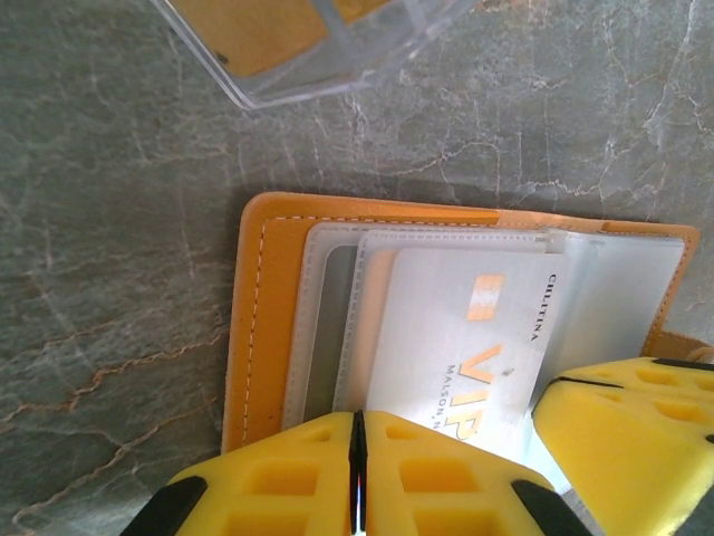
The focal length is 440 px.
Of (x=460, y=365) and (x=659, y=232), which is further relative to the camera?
(x=659, y=232)

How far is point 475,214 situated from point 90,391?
0.081 metres

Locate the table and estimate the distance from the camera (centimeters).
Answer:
(102,223), 6.6 centimeters

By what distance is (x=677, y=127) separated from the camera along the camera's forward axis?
13.5cm

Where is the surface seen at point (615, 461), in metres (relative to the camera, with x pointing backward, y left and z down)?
(-0.102, -0.062, 0.045)

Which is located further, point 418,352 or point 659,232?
point 659,232

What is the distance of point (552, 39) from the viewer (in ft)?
0.321

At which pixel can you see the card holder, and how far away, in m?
[248, 324], 0.077 m

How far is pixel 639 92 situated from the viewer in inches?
4.72

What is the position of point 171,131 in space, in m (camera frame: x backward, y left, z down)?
(-0.066, 0.027, -0.021)

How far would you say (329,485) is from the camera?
62 millimetres

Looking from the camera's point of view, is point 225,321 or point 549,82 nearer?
point 225,321

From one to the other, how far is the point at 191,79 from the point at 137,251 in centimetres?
2.8

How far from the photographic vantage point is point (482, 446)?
0.385 ft

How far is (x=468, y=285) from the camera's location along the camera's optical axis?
9.6 centimetres

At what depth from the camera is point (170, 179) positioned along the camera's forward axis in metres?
0.068

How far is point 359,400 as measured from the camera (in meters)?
0.091

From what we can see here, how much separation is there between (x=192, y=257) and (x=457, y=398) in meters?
0.069
